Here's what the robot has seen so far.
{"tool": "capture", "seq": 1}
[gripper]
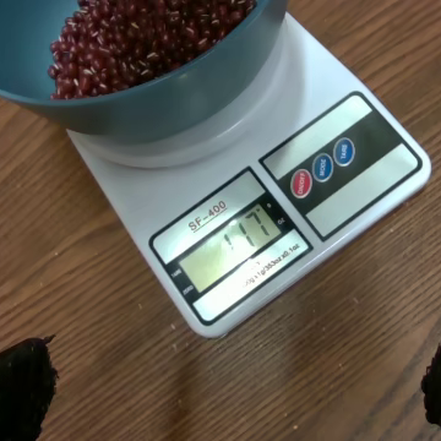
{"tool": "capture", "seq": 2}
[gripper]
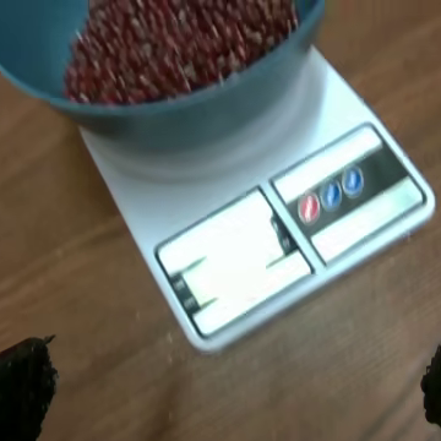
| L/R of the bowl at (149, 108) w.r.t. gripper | left |
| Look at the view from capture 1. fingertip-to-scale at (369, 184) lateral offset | right by 6 cm |
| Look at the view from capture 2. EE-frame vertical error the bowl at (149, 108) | up by 5 cm |
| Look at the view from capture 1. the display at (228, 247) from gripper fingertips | 11 cm |
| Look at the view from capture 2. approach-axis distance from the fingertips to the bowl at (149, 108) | 8 cm |
